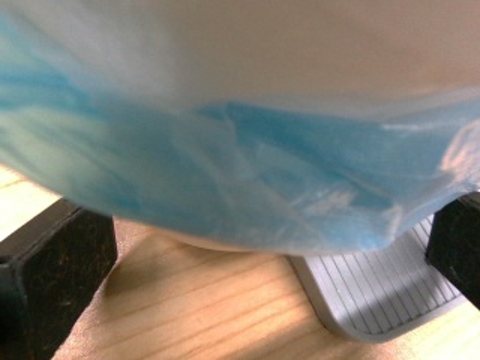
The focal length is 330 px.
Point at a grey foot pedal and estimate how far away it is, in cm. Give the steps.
Location: (378, 293)
Opposite edges: (316, 308), (424, 264)
Span in the image = √((424 − 316)² + (308 − 264)²) = 117 px
True span ≈ 3.2 cm
Depth = focal length × true span / span in the image = 330 × 3.2 / 117 = 9.0 cm
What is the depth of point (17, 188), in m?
0.109
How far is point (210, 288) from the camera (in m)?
0.098
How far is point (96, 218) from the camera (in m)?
0.079
